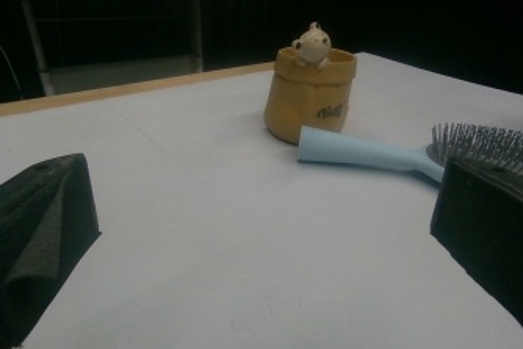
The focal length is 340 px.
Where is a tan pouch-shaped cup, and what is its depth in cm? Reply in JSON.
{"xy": [310, 89], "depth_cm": 41.3}
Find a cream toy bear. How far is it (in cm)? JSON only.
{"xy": [310, 46], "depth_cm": 39.2}
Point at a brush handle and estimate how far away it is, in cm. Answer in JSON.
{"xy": [326, 146], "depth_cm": 39.6}
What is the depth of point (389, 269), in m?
0.279
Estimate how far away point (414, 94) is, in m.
0.643
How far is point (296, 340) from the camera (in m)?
0.223
